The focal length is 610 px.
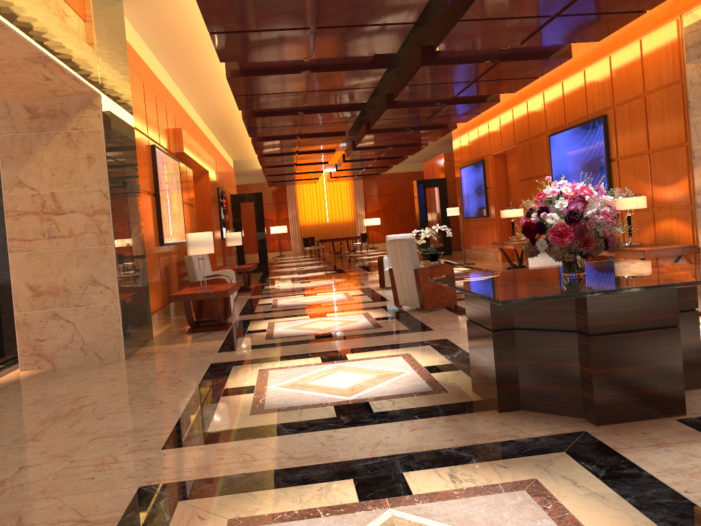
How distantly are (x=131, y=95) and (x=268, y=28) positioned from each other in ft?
8.17

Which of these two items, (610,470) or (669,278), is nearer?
(610,470)

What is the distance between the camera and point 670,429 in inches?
123

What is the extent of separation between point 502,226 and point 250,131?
258 inches

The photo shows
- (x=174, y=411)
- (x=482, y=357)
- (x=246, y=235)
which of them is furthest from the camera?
(x=246, y=235)

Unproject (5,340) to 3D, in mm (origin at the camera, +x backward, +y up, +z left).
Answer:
(-7109, -1187, 4047)

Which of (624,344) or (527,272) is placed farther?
(527,272)

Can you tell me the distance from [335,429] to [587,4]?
17.0 feet

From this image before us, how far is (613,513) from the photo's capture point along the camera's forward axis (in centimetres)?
232

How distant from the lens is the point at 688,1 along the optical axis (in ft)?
24.4

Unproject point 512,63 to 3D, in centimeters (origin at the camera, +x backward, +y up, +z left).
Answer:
(-855, 247, -228)

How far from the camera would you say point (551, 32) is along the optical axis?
7.22 metres

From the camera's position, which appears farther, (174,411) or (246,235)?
(246,235)

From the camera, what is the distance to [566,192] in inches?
148

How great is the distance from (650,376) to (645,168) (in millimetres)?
6116

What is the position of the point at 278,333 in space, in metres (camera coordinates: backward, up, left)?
(-7.16, -1.11, 0.84)

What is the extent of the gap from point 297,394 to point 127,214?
3.53 meters

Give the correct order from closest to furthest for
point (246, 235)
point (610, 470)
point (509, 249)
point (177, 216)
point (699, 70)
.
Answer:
1. point (610, 470)
2. point (699, 70)
3. point (177, 216)
4. point (509, 249)
5. point (246, 235)

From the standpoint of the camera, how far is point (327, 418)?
12.4ft

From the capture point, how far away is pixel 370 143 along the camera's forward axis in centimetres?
1567

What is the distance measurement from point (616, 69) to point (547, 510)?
8.23m

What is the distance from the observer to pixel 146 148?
8.32 meters

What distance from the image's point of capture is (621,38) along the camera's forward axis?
351 inches
